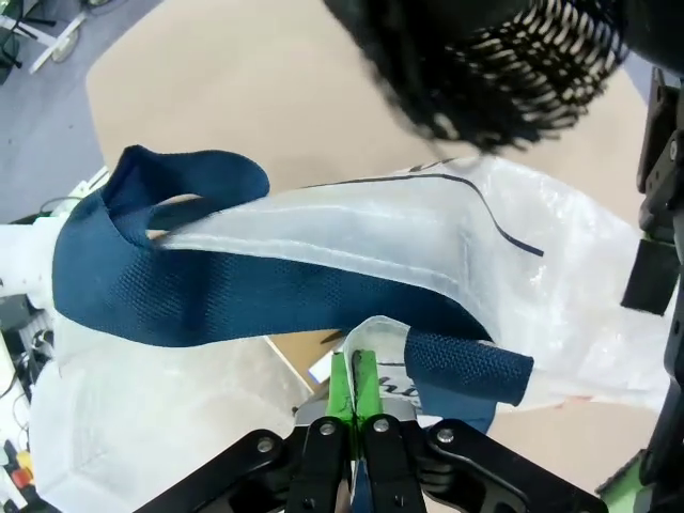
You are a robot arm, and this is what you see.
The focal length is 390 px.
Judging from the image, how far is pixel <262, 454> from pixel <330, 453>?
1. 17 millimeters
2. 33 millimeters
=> 1
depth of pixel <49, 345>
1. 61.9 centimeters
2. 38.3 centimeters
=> 1
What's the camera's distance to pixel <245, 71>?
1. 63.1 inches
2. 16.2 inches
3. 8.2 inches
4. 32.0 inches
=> 2
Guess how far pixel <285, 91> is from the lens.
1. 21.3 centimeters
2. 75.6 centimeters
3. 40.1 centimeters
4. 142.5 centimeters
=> 3
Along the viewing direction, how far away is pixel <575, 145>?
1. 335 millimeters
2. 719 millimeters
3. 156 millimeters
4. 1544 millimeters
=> 1
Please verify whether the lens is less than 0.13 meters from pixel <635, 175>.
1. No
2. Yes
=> 1
